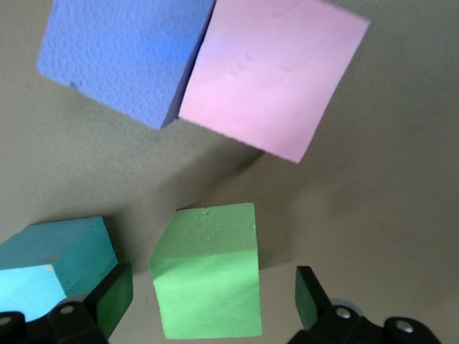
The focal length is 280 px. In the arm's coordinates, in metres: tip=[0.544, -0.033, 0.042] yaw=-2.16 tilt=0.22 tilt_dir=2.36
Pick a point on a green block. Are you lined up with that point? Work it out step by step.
Green block: pixel (204, 257)
Where the gripper would land: (214, 279)
Offset right in the image ≈ -0.004 m
Offset up in the image ≈ 0.022 m
Image right, in the arm's axes = (cos(yaw), sin(yaw)) = (cos(-2.16), sin(-2.16)) = (-0.556, -0.831)
Image up, in the arm's axes = (-sin(yaw), cos(yaw)) = (0.831, -0.556)
Move = offset right × image right + offset up × image up = -0.004 × (-0.556, -0.831) + 0.022 × (0.831, -0.556) = (0.021, -0.009) m
Target = tip + move = (0.544, -0.033) + (0.021, -0.009) = (0.565, -0.042) m
Distance to move = √(0.021² + (-0.009)²) = 0.023 m
Lined up (within 0.02 m)? 0.023 ≥ 0.02, so no
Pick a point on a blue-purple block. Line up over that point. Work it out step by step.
Blue-purple block: pixel (126, 53)
Where the gripper would land: (214, 279)
Offset right in the image ≈ -0.031 m
Offset up in the image ≈ 0.124 m
Image right, in the arm's axes = (cos(yaw), sin(yaw)) = (cos(-2.16), sin(-2.16)) = (-0.556, -0.831)
Image up, in the arm's axes = (-sin(yaw), cos(yaw)) = (0.831, -0.556)
Move = offset right × image right + offset up × image up = -0.031 × (-0.556, -0.831) + 0.124 × (0.831, -0.556) = (0.120, -0.043) m
Target = tip + move = (0.544, -0.033) + (0.120, -0.043) = (0.664, -0.076) m
Distance to move = √(0.120² + (-0.043)²) = 0.127 m
Already lined up (within 0.02 m)? 0.127 ≥ 0.02, so no
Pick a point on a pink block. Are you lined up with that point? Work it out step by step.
Pink block: pixel (275, 57)
Where the gripper would land: (214, 279)
Offset right in the image ≈ 0.030 m
Offset up in the image ≈ 0.120 m
Image right, in the arm's axes = (cos(yaw), sin(yaw)) = (cos(-2.16), sin(-2.16)) = (-0.556, -0.831)
Image up, in the arm's axes = (-sin(yaw), cos(yaw)) = (0.831, -0.556)
Move = offset right × image right + offset up × image up = 0.030 × (-0.556, -0.831) + 0.120 × (0.831, -0.556) = (0.083, -0.092) m
Target = tip + move = (0.544, -0.033) + (0.083, -0.092) = (0.627, -0.125) m
Distance to move = √(0.083² + (-0.092)²) = 0.124 m
Lined up (within 0.02 m)? 0.124 ≥ 0.02, so no
